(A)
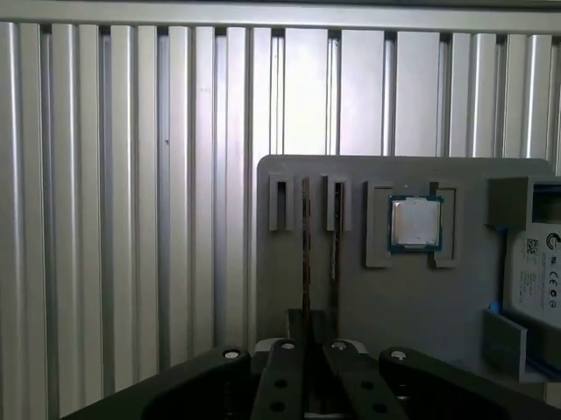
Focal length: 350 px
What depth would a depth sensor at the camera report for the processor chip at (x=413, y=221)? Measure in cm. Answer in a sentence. The camera sees the processor chip at (x=413, y=221) at a depth of 22.7 centimetres.
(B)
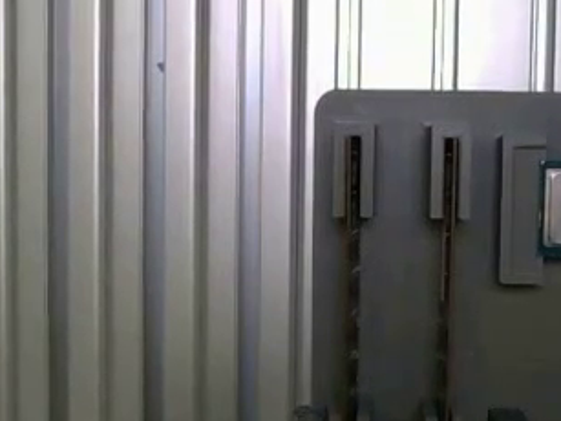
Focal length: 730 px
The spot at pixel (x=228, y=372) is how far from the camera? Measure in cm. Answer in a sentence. The distance from the camera to the spot at pixel (x=228, y=372) is 30.2 centimetres.
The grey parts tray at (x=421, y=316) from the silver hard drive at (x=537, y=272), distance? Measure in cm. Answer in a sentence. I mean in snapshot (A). The grey parts tray at (x=421, y=316) and the silver hard drive at (x=537, y=272) sit about 7.6 centimetres from each other.
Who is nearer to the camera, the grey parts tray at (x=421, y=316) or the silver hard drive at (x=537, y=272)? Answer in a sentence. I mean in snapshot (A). Between the grey parts tray at (x=421, y=316) and the silver hard drive at (x=537, y=272), the one that comes first in depth is the silver hard drive.
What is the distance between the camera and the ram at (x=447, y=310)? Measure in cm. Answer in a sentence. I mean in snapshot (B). Relative to the camera, the ram at (x=447, y=310) sits at a depth of 28.0 centimetres.
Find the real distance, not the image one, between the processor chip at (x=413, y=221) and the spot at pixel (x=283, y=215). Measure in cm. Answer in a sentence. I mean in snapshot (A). Measured in 3D, the distance from the processor chip at (x=413, y=221) to the spot at pixel (x=283, y=215) is 8.6 centimetres.
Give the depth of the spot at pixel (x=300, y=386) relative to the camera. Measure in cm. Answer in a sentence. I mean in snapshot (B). The spot at pixel (x=300, y=386) has a depth from the camera of 29.8 centimetres.
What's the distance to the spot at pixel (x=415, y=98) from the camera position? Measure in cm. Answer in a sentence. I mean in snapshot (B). The camera depth at the spot at pixel (x=415, y=98) is 28.0 centimetres.
